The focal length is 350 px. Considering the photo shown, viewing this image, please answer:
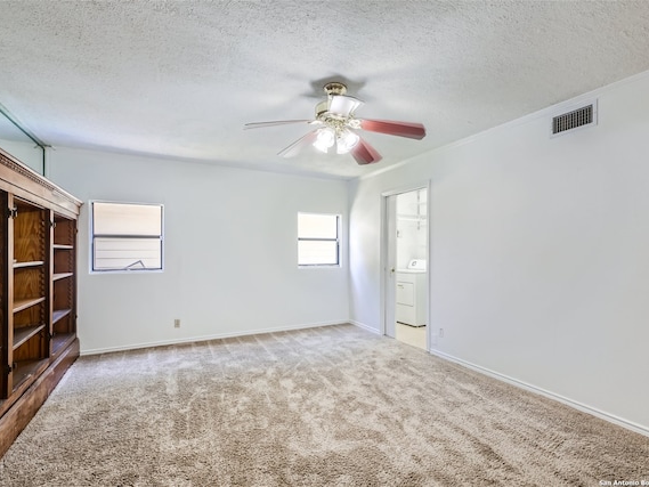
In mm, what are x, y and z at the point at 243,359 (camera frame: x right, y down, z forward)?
(-904, 1310, 3989)

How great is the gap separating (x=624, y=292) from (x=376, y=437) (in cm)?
197

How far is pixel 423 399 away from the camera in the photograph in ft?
9.38

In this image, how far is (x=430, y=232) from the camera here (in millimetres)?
4122

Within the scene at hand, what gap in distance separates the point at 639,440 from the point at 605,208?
155cm

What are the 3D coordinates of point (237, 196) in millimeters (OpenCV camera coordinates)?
(-1229, -669, 5069)

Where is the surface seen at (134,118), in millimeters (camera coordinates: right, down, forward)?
(-1661, -1099, 3148)

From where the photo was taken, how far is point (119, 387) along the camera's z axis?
326 cm

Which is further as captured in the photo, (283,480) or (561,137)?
(561,137)

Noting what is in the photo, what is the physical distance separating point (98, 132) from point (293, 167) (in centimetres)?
225

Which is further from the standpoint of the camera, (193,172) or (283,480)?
(193,172)

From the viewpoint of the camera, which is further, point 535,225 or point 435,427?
point 535,225

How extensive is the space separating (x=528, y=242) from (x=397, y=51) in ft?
6.64

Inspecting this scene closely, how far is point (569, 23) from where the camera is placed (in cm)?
173

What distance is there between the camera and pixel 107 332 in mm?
4370

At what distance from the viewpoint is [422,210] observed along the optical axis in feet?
21.7

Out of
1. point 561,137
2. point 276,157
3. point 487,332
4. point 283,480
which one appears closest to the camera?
point 283,480

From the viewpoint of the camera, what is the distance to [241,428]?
2478 millimetres

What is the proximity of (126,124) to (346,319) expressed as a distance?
410 cm

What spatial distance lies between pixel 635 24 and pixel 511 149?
146 centimetres

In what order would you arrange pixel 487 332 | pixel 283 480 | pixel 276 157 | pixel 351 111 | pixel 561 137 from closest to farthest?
1. pixel 283 480
2. pixel 351 111
3. pixel 561 137
4. pixel 487 332
5. pixel 276 157

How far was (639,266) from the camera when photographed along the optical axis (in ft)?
7.43

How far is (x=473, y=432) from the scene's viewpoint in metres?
2.33
